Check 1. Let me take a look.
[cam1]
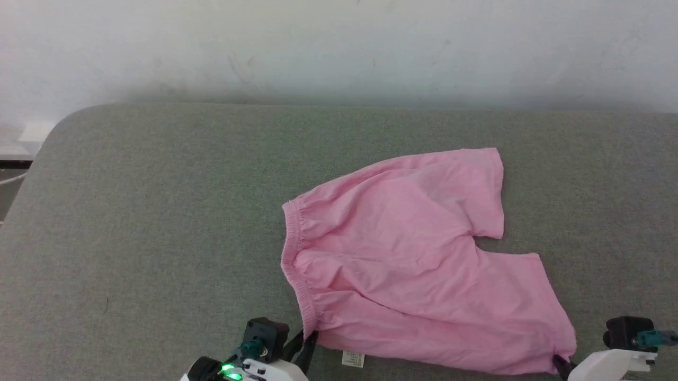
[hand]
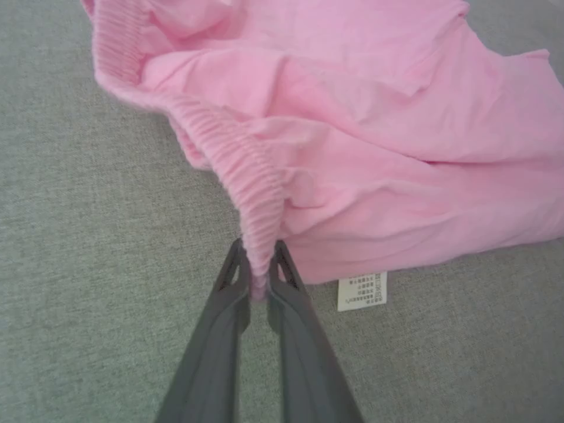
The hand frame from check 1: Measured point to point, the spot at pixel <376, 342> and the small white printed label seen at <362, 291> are 1.0in apart.
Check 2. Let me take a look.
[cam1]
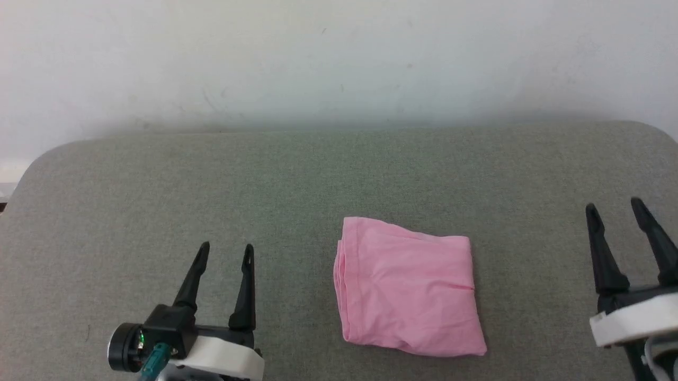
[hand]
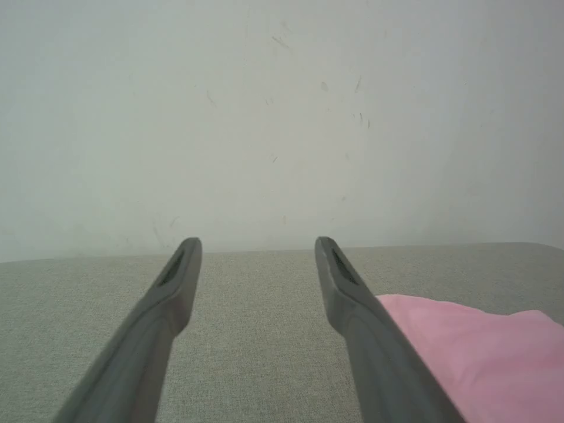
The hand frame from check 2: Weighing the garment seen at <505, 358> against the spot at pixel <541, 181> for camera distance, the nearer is the garment seen at <505, 358>.
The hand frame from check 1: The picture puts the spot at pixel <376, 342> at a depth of 5.3in.
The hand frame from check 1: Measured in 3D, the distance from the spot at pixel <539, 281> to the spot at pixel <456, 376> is 3.4in.
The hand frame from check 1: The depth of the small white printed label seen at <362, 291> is 5.6in.
